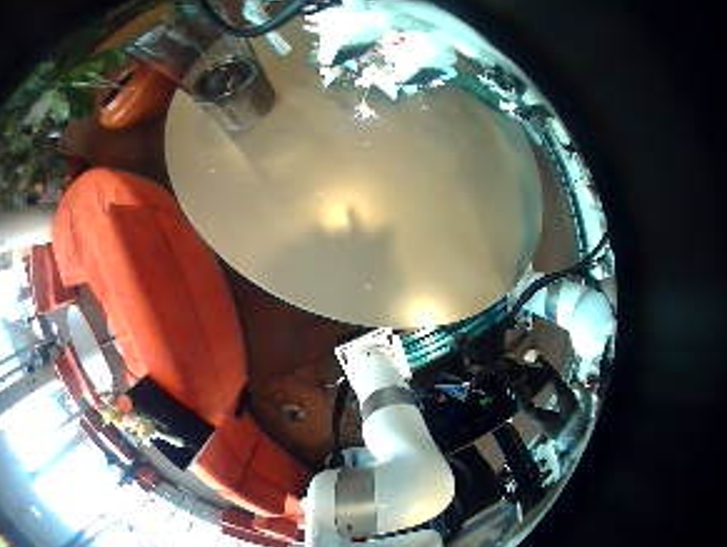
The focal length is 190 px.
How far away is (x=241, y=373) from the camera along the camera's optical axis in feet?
2.631

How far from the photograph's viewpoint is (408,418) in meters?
0.213

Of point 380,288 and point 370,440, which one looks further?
point 380,288

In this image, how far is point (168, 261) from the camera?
46.9 centimetres

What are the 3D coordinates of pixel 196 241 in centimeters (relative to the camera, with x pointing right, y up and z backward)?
(-80.5, 20.8, -68.6)

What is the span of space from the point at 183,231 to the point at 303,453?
1.965m

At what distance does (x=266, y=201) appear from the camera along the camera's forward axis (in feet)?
0.864

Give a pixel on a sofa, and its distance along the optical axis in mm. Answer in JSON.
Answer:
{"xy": [151, 293], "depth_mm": 348}

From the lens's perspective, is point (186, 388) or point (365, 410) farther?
point (186, 388)

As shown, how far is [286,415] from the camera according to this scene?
41.36 inches

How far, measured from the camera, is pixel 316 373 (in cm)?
104.1

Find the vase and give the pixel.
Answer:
(226, 86)

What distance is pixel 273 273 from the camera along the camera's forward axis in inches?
10.93

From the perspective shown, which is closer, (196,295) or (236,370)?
(196,295)

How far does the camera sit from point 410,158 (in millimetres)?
301

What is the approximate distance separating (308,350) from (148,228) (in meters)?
1.052

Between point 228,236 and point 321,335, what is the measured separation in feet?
2.873

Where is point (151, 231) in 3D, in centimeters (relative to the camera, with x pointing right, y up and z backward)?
(-80.0, 22.9, -41.9)

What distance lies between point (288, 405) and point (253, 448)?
1.579ft
